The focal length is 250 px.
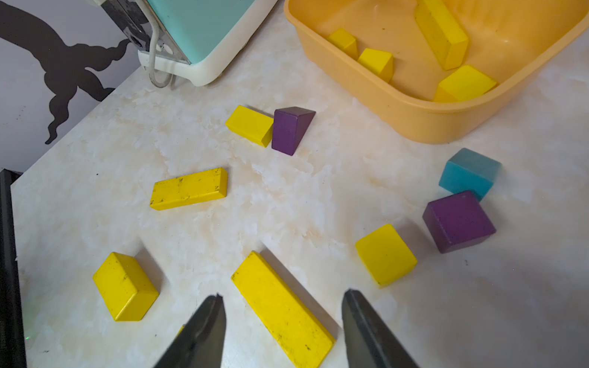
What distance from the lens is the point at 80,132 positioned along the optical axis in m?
0.409

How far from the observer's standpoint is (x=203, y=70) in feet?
1.070

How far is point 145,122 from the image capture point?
1.204 feet

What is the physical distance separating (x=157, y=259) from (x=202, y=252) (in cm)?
5.5

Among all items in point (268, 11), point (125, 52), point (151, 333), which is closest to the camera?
point (151, 333)

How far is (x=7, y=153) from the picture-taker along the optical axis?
0.425 meters

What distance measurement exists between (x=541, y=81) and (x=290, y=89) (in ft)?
0.789

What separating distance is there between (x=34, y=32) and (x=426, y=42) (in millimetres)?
580

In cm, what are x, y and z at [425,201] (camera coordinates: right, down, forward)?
(10.9, 1.3, 21.5)

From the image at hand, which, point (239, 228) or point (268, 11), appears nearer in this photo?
point (239, 228)

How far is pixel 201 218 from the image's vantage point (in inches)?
10.63

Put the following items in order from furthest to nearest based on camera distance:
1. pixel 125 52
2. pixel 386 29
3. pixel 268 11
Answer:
pixel 125 52, pixel 268 11, pixel 386 29

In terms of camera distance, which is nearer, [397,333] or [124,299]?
[397,333]

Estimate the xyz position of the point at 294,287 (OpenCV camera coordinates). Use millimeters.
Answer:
(-1, 80, 217)

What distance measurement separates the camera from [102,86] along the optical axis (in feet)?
1.540

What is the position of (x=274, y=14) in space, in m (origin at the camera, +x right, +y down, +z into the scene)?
(-0.033, -0.254, 0.383)

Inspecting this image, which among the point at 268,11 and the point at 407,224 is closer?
the point at 407,224

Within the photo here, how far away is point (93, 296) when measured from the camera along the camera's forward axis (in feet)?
0.887

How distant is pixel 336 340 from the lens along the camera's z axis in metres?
0.195

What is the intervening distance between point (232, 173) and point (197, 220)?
0.060m

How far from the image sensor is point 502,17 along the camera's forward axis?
239mm

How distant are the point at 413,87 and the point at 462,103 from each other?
0.098 m

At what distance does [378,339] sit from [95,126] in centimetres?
50.4
